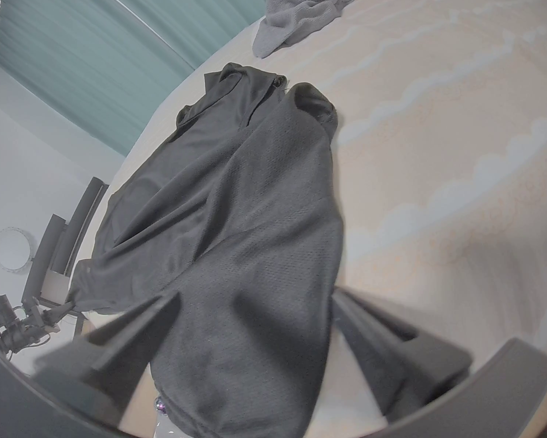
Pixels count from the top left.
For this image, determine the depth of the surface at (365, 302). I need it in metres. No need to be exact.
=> 0.08
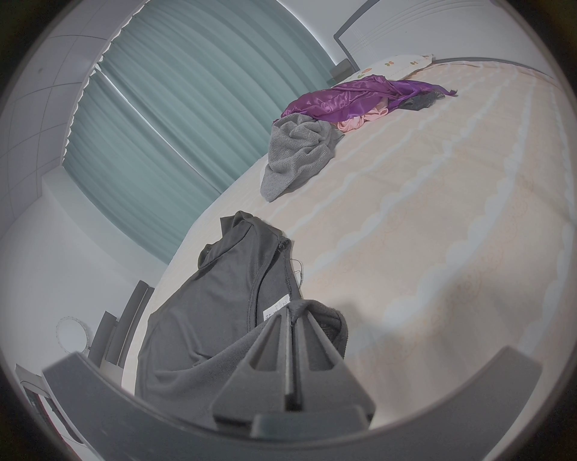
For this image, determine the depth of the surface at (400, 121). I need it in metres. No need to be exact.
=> 0.21
